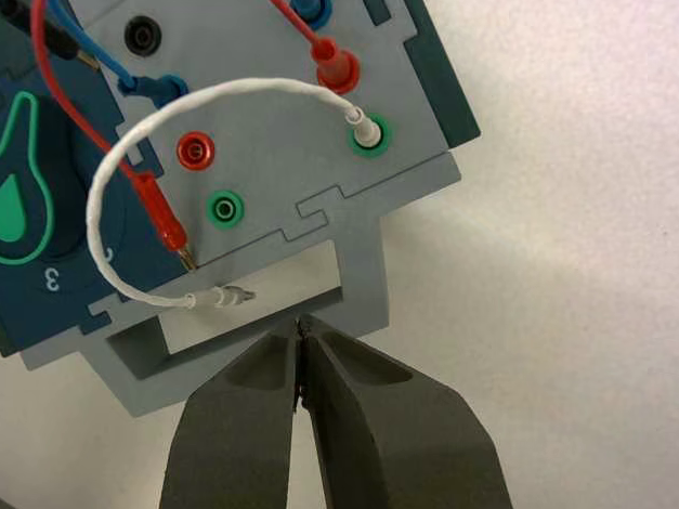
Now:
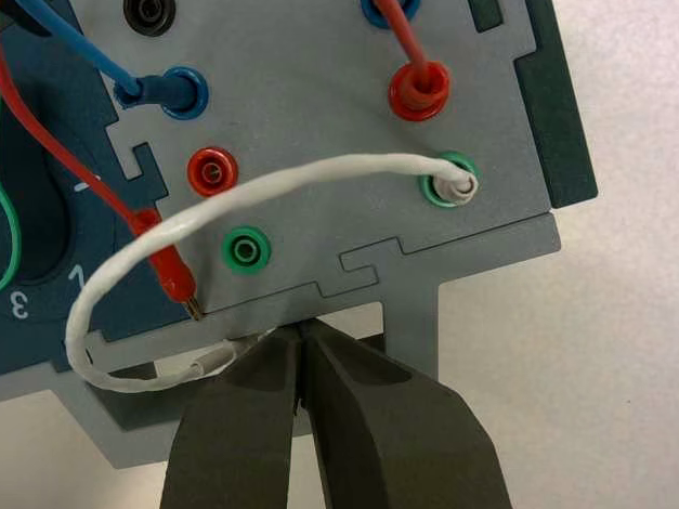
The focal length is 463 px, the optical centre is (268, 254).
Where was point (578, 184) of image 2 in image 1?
[465, 128]
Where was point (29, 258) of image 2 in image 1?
[60, 232]
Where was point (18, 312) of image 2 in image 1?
[51, 285]
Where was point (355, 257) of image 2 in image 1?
[308, 204]
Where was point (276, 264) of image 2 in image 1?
[249, 218]
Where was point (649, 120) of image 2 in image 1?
[556, 96]
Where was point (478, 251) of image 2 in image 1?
[399, 189]
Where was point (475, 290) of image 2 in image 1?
[437, 255]
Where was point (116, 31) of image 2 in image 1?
[119, 54]
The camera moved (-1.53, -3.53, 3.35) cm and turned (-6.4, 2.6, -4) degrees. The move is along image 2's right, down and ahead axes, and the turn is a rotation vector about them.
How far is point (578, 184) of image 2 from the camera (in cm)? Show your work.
Same point in image 1: (465, 128)
Lens distortion: small
With the camera's turn undone = (465, 128) rotated by (6.4, -2.6, 4) degrees = (457, 87)
Shift in x = 457 − 578 = -121 px
Pixels from centre = 457 − 268 = 189 px
Depth = (focal length × move right − pixels from centre × move ahead) / shift = (463 × (-1.53) − 189 × 3.35) / (-121) = (-708.39 − 633.15) / (-121) = -1341.54 / (-121) = 11.1 cm
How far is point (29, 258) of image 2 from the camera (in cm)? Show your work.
Same point in image 1: (60, 232)
Lens distortion: small
With the camera's turn undone = (60, 232) rotated by (6.4, -2.6, 4) degrees = (35, 163)
Shift in y = 163 − 258 = -95 px
Pixels from centre = 163 − 254 = -91 px
Depth = (focal length × move down − pixels from centre × move ahead) / shift = (463 × (-3.53) − (-91) × 3.35) / (-95) = (-1634.39 − (-304.85)) / (-95) = -1329.54 / (-95) = 14.0 cm
